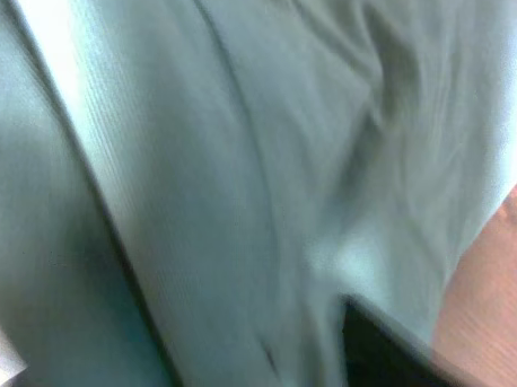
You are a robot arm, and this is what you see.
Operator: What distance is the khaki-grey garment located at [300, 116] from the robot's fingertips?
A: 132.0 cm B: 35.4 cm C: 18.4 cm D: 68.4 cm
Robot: C
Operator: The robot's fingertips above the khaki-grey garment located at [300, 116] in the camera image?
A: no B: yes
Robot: A
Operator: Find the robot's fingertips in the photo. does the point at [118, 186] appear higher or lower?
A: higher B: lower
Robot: A
